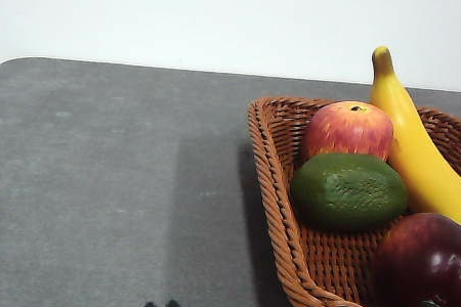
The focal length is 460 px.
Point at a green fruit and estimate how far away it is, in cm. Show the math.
Position in the image: (342, 192)
Edge pixels: (349, 154), (349, 230)
Apparent span = 230 - 154 = 76 px
True span ≈ 5.5 cm
Depth = focal length * true span / apparent span = 460 * 5.5 / 76 = 33.3 cm
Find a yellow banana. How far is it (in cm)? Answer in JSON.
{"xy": [435, 188], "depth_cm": 34.3}
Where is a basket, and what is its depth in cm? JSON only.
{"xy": [324, 267], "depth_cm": 31.3}
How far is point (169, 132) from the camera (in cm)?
50.8
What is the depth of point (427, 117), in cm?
42.8
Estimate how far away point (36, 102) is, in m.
0.558
